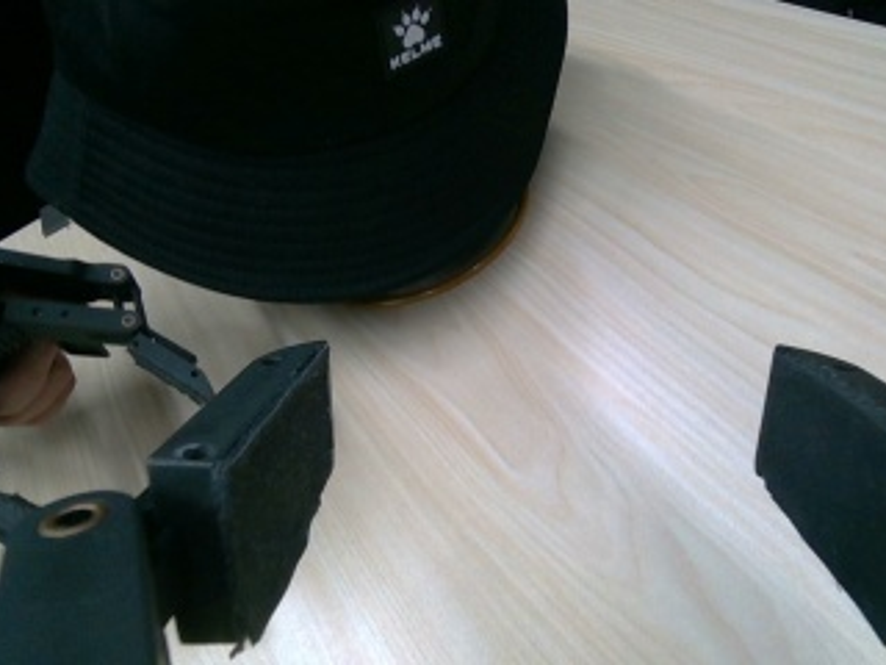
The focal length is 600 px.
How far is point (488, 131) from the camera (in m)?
0.290
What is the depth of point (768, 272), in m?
0.292
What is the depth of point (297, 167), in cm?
25.7
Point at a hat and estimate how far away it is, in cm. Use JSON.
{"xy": [289, 145], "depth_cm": 25.0}
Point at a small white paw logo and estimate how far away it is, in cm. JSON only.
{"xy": [416, 31], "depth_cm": 23.0}
